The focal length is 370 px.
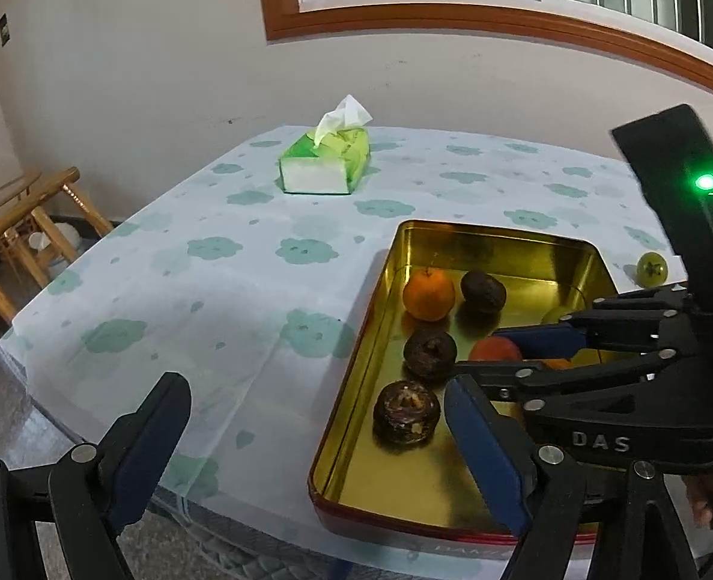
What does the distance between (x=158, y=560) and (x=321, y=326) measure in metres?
0.788

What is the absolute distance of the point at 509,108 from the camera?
0.777m

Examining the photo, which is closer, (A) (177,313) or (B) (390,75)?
(A) (177,313)

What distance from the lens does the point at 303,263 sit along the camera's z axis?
0.351 metres

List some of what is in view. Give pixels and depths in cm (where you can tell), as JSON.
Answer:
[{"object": "gold metal tray", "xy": [373, 350]}, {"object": "green tomato", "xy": [652, 268]}, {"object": "red tomato", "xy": [494, 350], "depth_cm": 18.1}, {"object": "green tissue box", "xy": [324, 164], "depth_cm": 44.5}]

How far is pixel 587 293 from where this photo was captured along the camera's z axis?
275mm

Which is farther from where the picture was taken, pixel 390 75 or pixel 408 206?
pixel 390 75

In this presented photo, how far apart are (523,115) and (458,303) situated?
730 millimetres

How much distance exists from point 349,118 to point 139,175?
126.3 centimetres

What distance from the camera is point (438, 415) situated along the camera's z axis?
0.658ft

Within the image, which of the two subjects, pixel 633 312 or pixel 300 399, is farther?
pixel 300 399

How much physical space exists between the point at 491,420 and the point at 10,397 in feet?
5.325

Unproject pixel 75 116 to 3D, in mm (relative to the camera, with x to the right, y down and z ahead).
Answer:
(-1306, -823, 1228)

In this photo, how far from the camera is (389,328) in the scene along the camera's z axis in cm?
27.5

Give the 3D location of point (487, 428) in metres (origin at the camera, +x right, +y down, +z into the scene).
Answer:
(0.035, 0.036, 0.088)

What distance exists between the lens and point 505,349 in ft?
0.586

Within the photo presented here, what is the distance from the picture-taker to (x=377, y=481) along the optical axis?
0.185 metres

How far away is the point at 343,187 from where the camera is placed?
45.8cm
